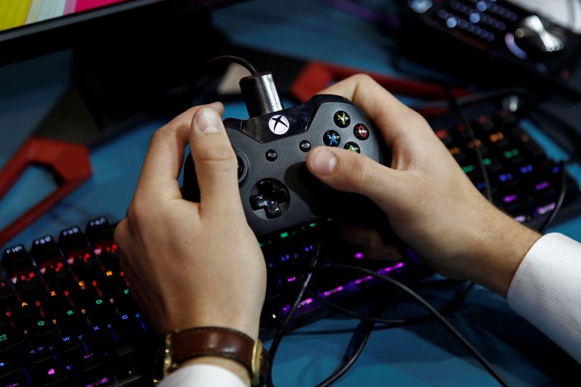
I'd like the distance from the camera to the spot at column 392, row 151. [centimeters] roughly 70.7cm
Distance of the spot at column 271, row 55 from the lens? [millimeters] roughly 947mm
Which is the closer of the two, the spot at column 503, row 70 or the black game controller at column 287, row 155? the black game controller at column 287, row 155
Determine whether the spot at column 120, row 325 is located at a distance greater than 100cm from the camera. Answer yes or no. no
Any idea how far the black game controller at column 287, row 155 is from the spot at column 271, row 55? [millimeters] roughly 294mm
